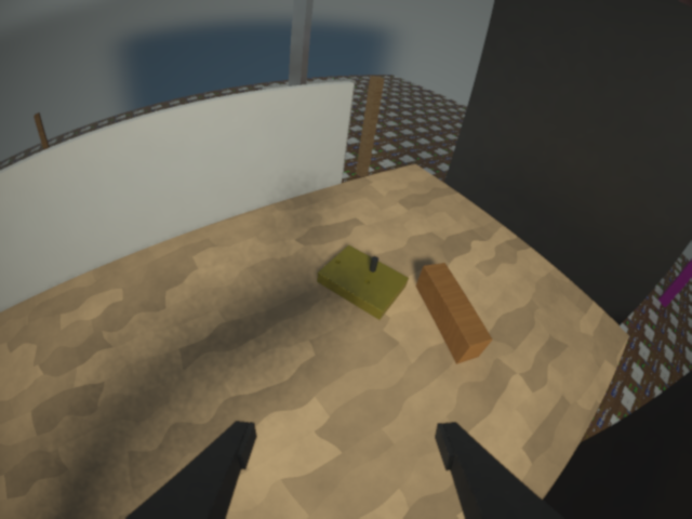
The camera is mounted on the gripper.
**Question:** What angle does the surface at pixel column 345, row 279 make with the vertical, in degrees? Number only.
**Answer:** 90

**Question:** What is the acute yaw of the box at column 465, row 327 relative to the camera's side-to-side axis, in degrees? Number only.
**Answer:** 74

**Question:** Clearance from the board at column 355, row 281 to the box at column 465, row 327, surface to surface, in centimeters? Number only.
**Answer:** 1.4

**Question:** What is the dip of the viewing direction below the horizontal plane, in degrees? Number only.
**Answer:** 44

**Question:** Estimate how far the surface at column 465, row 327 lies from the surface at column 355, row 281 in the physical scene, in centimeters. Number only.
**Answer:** 15.2

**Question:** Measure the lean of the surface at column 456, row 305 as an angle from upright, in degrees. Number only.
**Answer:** 90

